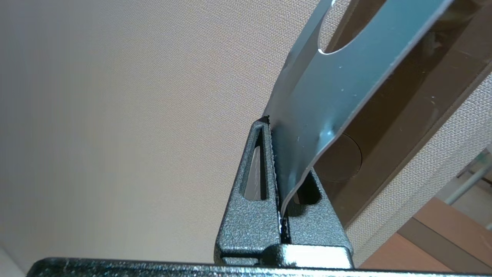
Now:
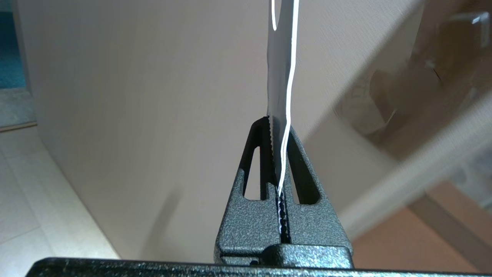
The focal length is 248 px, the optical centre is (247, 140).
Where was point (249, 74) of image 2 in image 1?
[182, 139]
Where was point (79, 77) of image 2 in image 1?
[14, 143]
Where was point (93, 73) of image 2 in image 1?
[27, 138]
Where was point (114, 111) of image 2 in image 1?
[55, 178]
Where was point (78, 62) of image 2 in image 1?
[10, 127]
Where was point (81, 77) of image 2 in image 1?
[16, 143]
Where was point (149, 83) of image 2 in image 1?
[85, 149]
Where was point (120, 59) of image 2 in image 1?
[52, 124]
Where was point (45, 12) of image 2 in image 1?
out of view
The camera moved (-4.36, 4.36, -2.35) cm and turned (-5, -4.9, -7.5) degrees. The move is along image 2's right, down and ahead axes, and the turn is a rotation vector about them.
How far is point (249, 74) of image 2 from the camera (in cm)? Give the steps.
Match in image 1: (182, 139)
Lens distortion: small
With the camera's turn undone = (182, 139) rotated by (5, 4.9, 7.5) degrees = (206, 111)
Parallax in x = 206 − 249 = -43 px
Pixels from centre = 206 − 247 = -41 px
Depth = (focal length × move right − pixels from centre × move ahead) ÷ parallax = (248 × (-4.36) − (-41) × (-2.35)) ÷ (-43) = (-1081.28 − 96.35) ÷ (-43) = -1177.63 ÷ (-43) = 27.4 cm
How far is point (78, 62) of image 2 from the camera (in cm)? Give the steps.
Match in image 1: (10, 127)
Lens distortion: small
With the camera's turn undone = (10, 127) rotated by (5, 4.9, 7.5) degrees = (50, 79)
Parallax in x = 50 − 78 = -28 px
Pixels from centre = 50 − 247 = -197 px
Depth = (focal length × move right − pixels from centre × move ahead) ÷ parallax = (248 × (-4.36) − (-197) × (-2.35)) ÷ (-28) = (-1081.28 − 462.95) ÷ (-28) = -1544.23 ÷ (-28) = 55.2 cm
